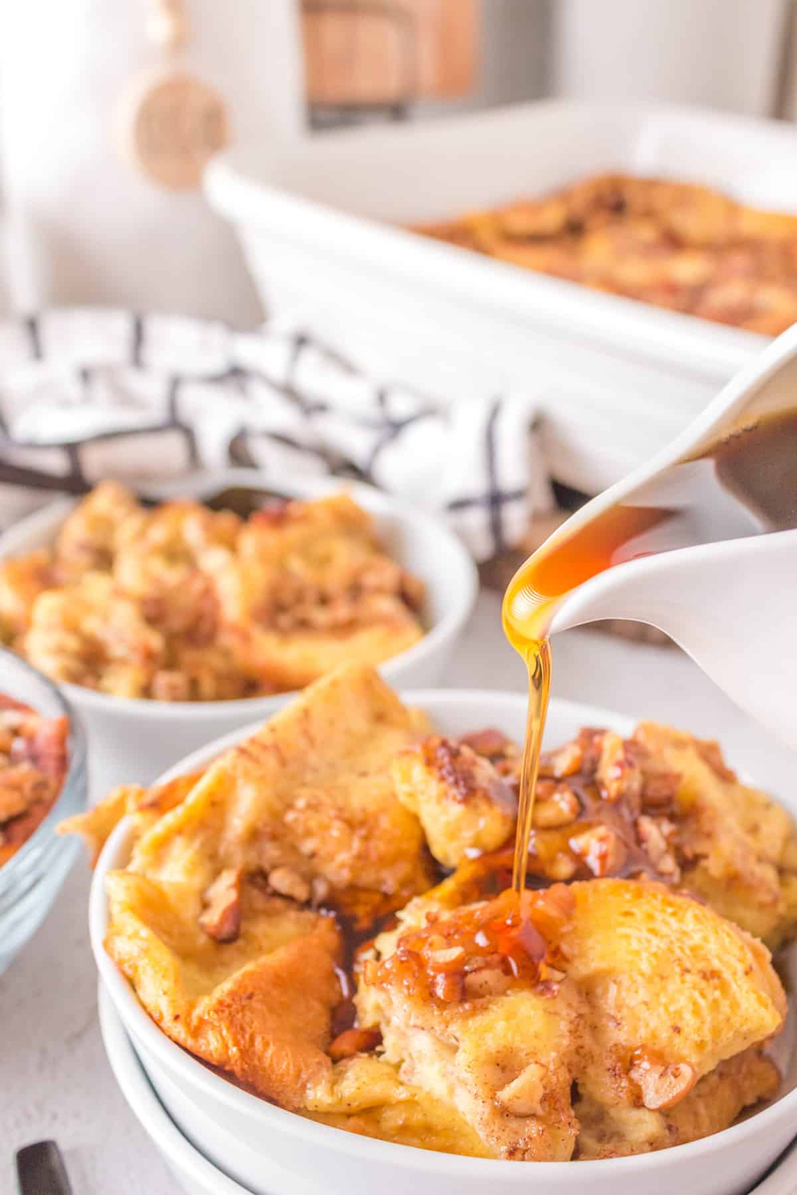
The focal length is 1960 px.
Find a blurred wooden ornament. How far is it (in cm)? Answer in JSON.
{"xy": [172, 127], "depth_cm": 78.3}
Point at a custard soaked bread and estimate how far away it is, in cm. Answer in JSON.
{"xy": [576, 1016], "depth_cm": 37.5}
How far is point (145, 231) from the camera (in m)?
0.81
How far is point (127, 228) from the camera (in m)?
0.81
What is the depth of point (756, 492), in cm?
37.5
